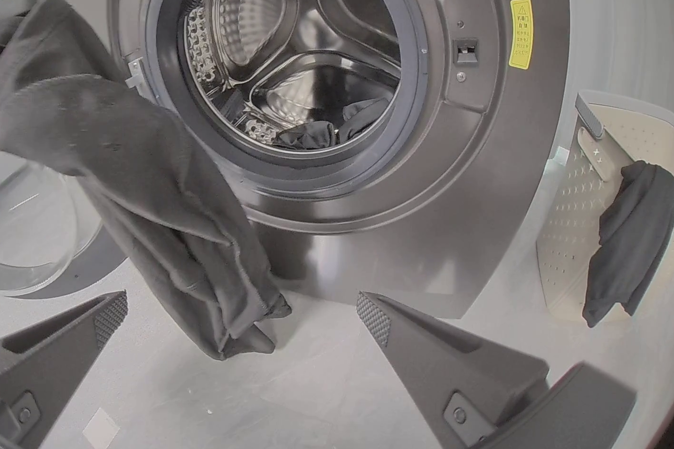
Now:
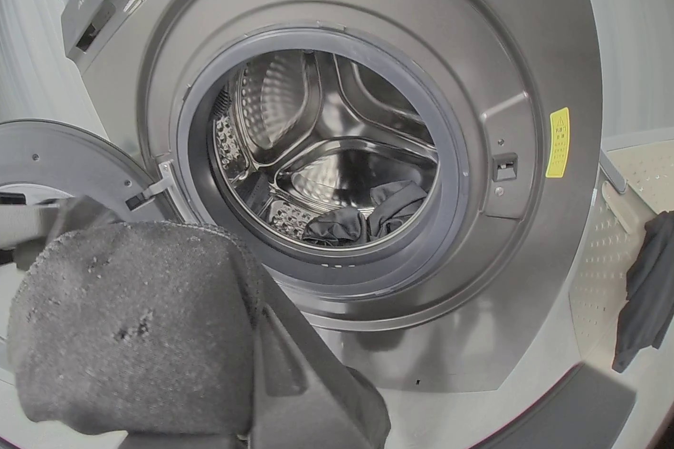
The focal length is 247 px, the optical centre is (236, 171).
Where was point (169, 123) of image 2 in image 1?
[139, 17]
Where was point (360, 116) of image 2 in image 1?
[338, 32]
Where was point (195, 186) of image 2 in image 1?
[163, 78]
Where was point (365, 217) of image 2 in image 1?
[335, 130]
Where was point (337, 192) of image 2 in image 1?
[312, 113]
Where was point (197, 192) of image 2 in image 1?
[165, 86]
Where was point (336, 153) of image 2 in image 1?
[311, 68]
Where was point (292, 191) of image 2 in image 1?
[266, 109]
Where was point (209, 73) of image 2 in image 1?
out of view
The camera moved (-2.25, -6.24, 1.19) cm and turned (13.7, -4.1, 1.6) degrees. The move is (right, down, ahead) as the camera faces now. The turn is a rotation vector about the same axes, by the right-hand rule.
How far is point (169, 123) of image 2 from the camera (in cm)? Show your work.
In image 1: (139, 17)
Lens distortion: too large to triangulate
Estimated depth ≈ 31.1 cm
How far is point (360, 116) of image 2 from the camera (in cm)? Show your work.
In image 1: (338, 32)
Lens distortion: too large to triangulate
Estimated depth ≈ 44.1 cm
